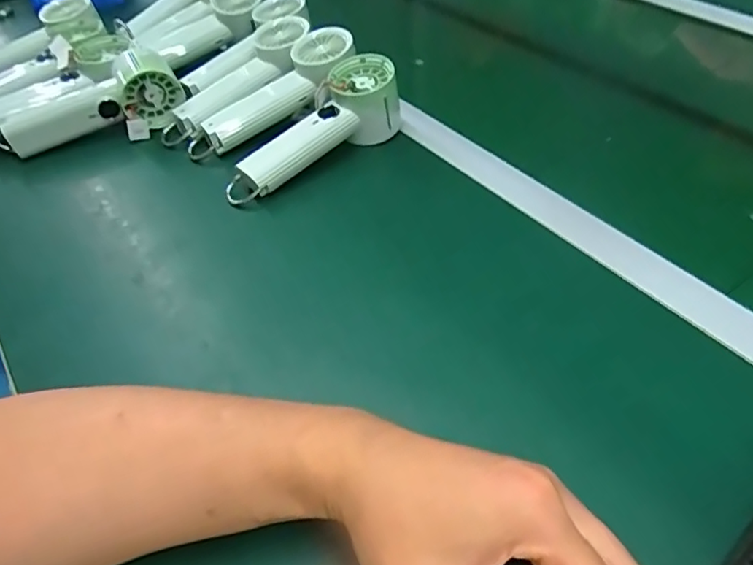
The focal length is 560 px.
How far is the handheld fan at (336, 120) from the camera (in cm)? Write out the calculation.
Opposite edges: (225, 188), (400, 109)
Physical size ≈ 17.8 cm
Apparent size = √((400 - 225)² + (188 - 109)²) = 192 px
Distance = focal length × physical size / apparent size = 560 × 17.8 / 192 = 51.9 cm
